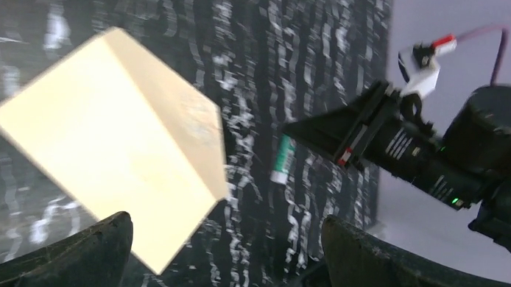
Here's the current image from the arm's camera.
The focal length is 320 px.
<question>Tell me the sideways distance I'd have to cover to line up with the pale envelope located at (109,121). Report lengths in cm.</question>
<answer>10.8 to the left</answer>
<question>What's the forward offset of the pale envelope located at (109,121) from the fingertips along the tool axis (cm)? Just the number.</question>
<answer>14.1</answer>
